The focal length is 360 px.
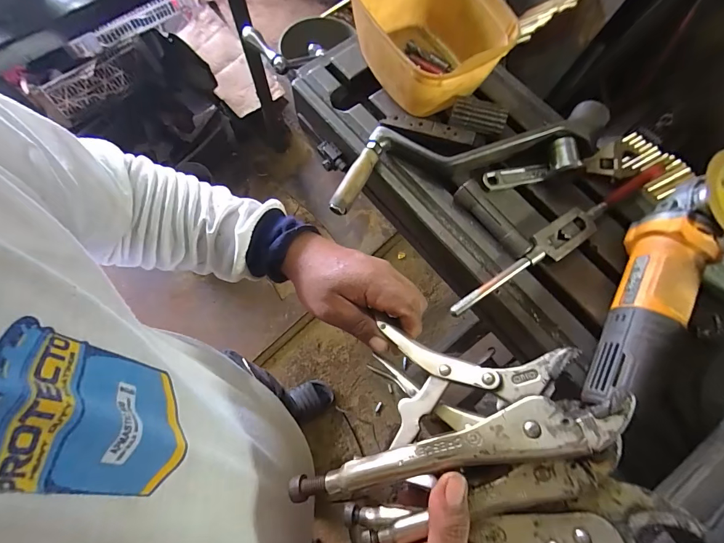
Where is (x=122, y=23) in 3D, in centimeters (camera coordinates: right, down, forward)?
(-76.7, -79.7, 114.3)

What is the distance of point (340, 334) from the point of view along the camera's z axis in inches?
51.98

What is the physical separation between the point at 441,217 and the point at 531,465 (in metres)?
0.282

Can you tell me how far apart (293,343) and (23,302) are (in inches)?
46.00

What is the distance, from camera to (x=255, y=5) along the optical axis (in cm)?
183.1

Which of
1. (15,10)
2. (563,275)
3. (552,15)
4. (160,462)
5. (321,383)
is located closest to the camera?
(160,462)

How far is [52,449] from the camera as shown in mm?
149

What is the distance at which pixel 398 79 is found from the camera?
431 millimetres

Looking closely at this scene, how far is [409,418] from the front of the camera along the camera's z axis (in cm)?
25.2

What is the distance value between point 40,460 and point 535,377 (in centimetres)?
26.2

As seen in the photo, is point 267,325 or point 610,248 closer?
point 610,248

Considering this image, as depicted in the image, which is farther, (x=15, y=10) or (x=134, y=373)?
(x=15, y=10)

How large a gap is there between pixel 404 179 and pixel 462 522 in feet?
1.179

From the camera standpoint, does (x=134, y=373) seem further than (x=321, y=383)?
No

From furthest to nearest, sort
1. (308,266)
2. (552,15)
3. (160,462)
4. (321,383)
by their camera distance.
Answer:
(552,15)
(321,383)
(308,266)
(160,462)

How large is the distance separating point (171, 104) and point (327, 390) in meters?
1.175

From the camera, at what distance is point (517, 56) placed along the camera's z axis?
139.9 centimetres

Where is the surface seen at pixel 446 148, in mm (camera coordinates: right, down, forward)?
(102, -149, 430)

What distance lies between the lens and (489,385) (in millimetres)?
240

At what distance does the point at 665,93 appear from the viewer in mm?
1431

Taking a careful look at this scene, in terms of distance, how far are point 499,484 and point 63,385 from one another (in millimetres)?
244

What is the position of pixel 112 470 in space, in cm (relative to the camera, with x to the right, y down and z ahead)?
(-11.9, 9.5, 17.0)

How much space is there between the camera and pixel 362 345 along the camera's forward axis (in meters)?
1.302
